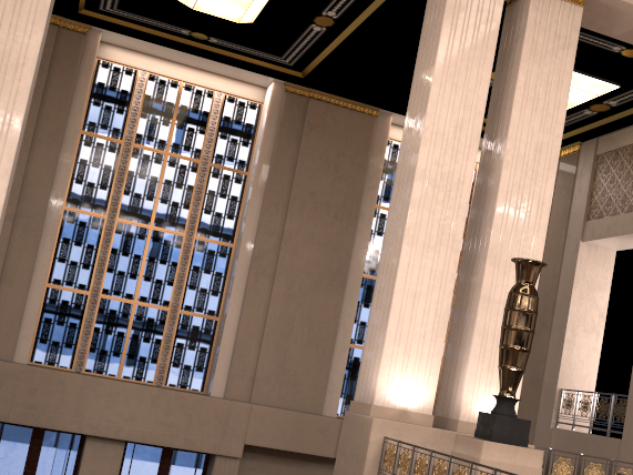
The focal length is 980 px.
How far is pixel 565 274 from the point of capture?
17.0 metres

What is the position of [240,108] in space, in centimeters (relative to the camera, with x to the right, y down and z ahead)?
(-137, -233, 1799)

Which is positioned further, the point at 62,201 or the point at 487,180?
the point at 62,201

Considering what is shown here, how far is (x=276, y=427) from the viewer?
54.4 ft

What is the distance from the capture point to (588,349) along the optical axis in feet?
54.4

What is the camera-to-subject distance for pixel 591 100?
617 inches

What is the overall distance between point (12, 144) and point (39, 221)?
6.74m

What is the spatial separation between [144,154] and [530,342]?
32.0 ft

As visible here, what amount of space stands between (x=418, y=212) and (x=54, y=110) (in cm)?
803

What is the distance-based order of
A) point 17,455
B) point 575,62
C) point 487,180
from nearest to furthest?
point 487,180 < point 575,62 < point 17,455

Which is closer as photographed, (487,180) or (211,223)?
(487,180)

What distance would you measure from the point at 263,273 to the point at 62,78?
4614 mm

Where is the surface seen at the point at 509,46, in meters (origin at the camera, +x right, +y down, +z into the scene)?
(2.34, -2.31, 11.78)

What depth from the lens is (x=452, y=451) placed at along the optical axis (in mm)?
9640

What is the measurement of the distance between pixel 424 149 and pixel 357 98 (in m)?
6.90

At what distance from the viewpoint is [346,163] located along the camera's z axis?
58.2 ft

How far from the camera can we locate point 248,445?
56.1 ft

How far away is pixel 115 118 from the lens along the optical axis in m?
17.4

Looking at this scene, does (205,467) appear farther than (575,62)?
Yes

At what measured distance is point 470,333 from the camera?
11.0 m

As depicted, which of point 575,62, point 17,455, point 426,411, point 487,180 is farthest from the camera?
point 17,455

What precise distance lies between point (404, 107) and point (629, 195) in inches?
171

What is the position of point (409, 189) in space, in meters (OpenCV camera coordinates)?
(1.05, -0.54, 10.91)
